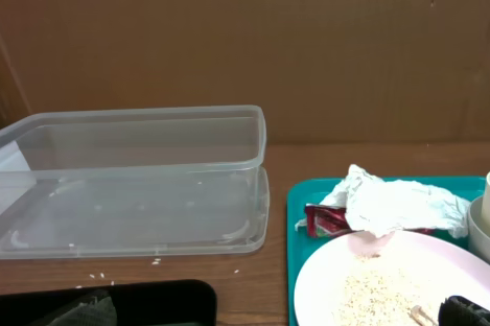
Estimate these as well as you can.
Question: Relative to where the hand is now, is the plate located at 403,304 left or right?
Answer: Right.

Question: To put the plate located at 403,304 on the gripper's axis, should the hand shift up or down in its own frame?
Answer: Down.

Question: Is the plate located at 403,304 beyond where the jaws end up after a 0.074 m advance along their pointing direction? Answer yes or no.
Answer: Yes.

